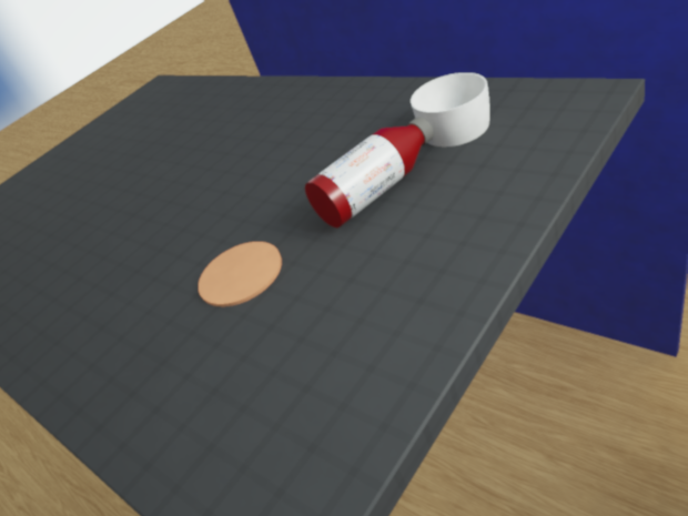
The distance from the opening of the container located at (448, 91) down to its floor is 0.041 m.
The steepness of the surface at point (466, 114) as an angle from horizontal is 88°.
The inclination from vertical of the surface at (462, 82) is 2°.
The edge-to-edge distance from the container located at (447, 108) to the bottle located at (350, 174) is 0.006 m.
